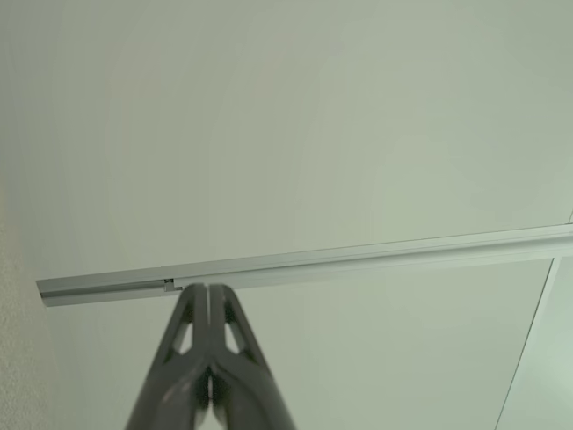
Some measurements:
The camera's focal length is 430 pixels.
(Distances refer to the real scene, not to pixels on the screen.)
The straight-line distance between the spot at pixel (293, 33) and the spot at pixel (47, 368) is 0.475 metres.
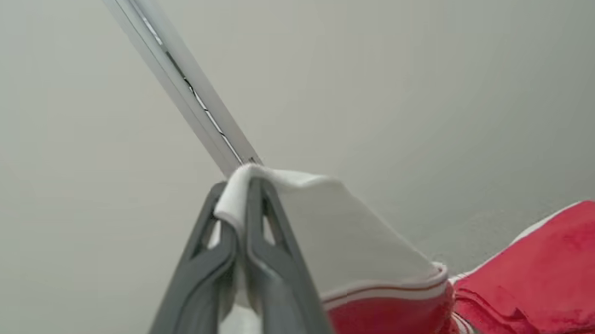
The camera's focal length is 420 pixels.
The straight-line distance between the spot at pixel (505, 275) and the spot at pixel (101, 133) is 0.582 metres.
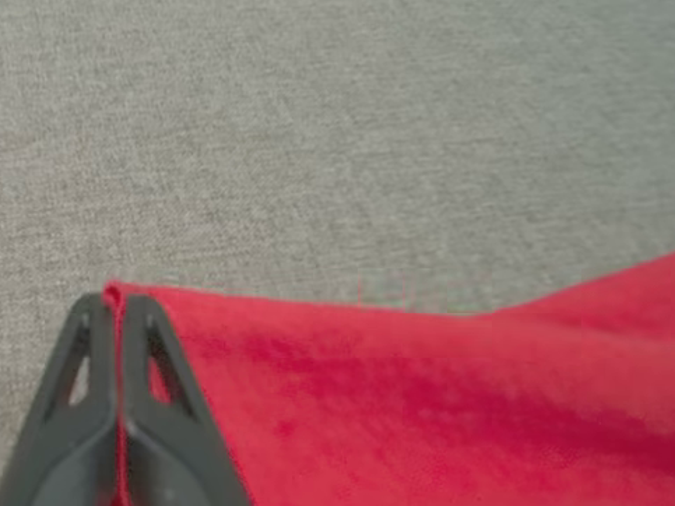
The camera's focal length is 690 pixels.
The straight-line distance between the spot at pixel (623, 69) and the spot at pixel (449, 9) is 0.051 metres.
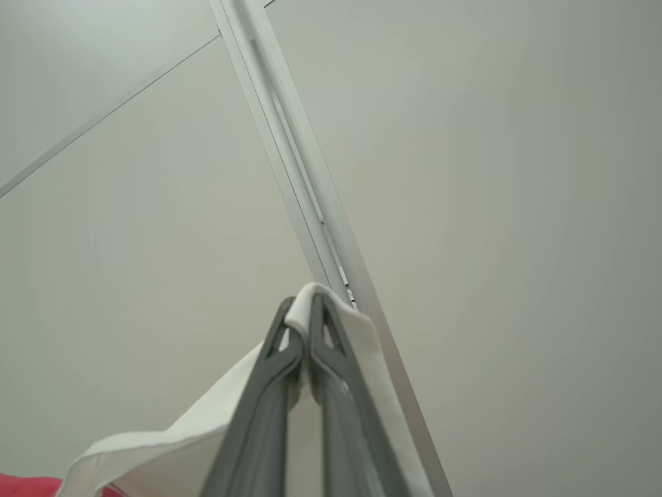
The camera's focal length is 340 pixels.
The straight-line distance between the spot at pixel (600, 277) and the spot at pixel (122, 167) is 0.593 metres.
